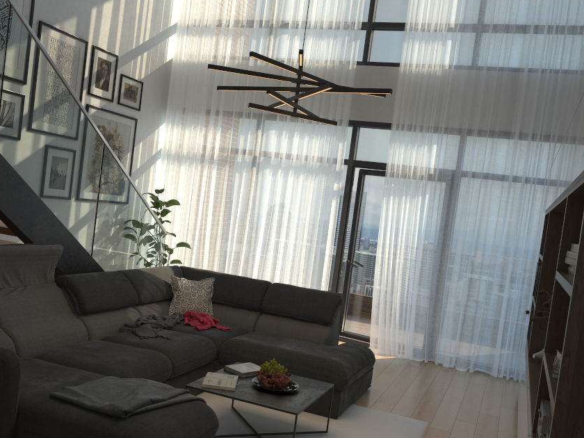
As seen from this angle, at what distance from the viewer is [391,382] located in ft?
18.1

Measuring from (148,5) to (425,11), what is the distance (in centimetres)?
309

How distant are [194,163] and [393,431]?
4309mm

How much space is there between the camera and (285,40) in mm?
7217

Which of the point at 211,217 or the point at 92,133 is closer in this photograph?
the point at 92,133

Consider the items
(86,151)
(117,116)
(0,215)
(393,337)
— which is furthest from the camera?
(117,116)

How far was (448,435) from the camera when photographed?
429 centimetres

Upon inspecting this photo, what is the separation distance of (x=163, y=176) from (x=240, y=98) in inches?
53.2

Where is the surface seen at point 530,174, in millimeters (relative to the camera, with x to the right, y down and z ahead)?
(2349, -434, 6104)

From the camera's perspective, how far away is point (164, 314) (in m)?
5.11

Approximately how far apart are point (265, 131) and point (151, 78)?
4.91ft

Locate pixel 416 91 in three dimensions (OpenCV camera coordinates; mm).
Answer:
(1308, -1335, 6507)

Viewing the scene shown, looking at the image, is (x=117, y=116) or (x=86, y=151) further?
(x=117, y=116)

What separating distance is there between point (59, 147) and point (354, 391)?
9.27 ft

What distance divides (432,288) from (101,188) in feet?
11.3

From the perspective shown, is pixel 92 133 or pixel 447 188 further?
pixel 447 188

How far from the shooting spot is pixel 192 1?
7.46 m

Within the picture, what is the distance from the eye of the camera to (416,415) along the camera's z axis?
4649 mm

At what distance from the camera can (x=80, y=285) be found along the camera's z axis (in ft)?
14.2

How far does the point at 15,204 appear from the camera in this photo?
159 inches

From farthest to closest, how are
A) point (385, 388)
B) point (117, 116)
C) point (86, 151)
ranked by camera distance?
1. point (117, 116)
2. point (385, 388)
3. point (86, 151)

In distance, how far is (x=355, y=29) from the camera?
6766 mm

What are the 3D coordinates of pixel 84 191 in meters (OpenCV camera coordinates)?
(-1.59, -0.21, 4.72)
